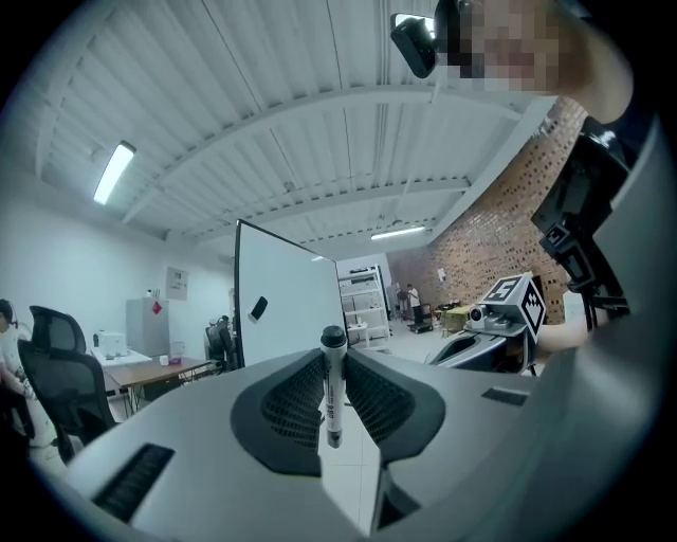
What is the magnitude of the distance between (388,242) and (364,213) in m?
1.284

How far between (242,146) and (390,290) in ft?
16.534

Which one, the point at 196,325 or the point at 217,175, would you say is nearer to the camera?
the point at 217,175

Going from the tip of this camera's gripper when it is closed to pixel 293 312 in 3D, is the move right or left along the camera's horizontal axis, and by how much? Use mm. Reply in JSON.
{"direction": "left", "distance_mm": 268}

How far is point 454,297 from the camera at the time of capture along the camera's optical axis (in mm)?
3272

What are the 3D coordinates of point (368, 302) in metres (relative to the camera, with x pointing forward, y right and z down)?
(3.843, 0.839, 0.882)

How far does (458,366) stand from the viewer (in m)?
0.125

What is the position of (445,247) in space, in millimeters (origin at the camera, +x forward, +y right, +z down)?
(3357, 2658, -466)

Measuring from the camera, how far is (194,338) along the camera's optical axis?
2391mm

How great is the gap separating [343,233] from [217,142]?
10.764 feet

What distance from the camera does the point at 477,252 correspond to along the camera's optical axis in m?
2.338

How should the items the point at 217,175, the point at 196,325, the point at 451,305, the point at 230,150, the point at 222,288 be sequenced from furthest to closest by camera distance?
1. the point at 222,288
2. the point at 451,305
3. the point at 196,325
4. the point at 217,175
5. the point at 230,150

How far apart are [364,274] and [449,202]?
2.556 meters

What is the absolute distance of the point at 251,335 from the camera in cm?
65.6

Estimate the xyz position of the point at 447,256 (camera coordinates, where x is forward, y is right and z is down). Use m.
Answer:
(3.351, 2.710, -0.237)

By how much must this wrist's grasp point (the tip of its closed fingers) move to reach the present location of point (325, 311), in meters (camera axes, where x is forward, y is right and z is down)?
(1.220, -0.088, 0.332)

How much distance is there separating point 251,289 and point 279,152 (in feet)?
5.426

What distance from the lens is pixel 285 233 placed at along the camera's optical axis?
3.500 m

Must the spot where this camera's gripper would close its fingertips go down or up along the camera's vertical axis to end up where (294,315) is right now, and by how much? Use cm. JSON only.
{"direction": "down", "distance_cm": 26.0}

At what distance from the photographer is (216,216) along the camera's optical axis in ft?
7.873

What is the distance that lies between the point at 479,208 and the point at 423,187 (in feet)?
3.497

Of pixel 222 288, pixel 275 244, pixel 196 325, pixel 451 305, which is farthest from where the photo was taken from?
pixel 222 288

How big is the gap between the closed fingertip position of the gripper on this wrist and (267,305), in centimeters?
73.8

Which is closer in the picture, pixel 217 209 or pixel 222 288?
pixel 217 209

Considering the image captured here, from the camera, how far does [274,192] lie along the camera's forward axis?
2175 mm

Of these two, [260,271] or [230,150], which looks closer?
[260,271]

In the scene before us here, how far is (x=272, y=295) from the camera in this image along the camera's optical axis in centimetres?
84.3
